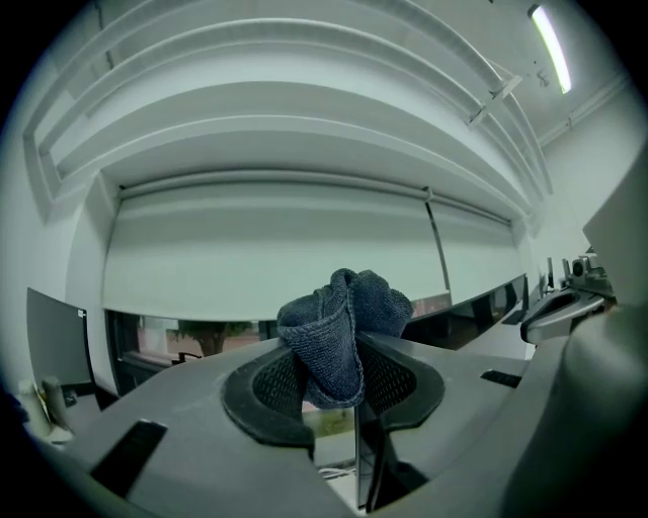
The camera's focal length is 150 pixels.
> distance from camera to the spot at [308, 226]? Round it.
60 centimeters.
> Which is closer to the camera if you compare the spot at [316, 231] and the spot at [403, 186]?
The spot at [316, 231].
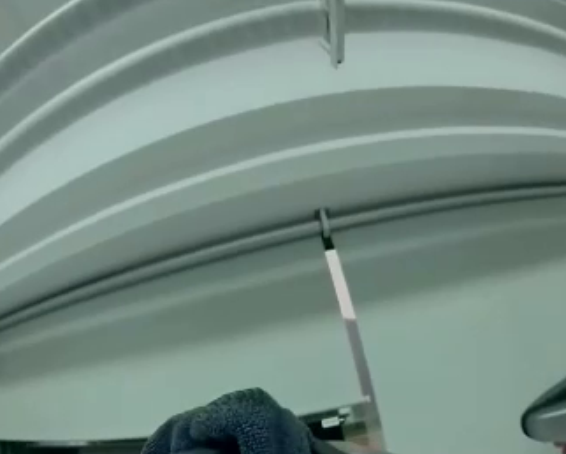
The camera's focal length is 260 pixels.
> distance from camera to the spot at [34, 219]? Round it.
86 centimeters.
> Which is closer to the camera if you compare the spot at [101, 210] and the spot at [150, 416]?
The spot at [150, 416].
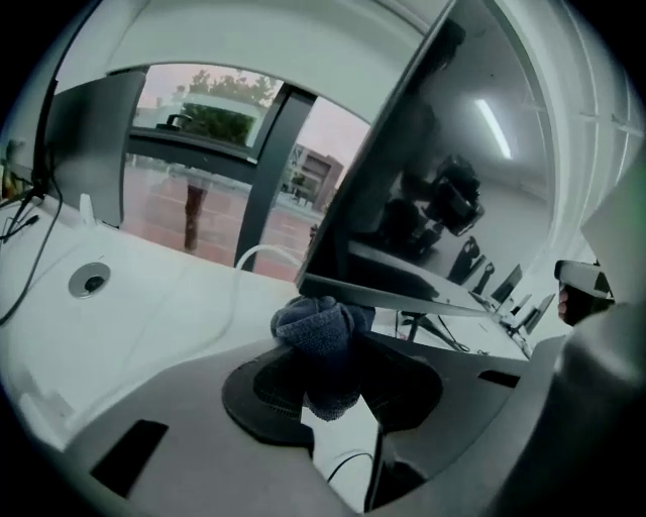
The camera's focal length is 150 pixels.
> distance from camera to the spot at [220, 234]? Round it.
51 centimeters.
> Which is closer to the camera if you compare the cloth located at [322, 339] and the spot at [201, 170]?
The cloth located at [322, 339].
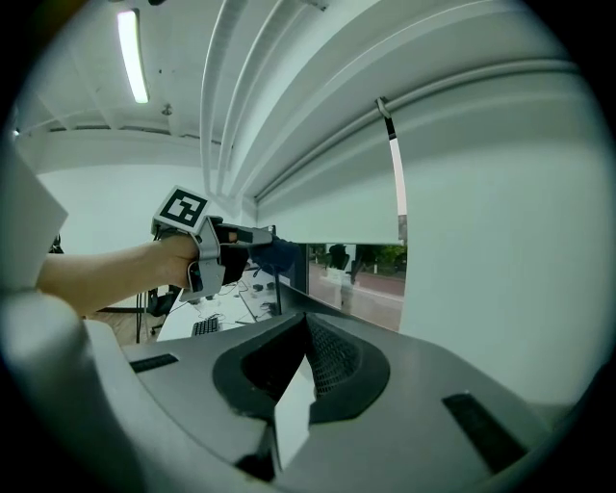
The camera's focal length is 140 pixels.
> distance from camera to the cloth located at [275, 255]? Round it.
27 centimeters.
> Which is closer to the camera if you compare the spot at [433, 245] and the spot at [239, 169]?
The spot at [433, 245].
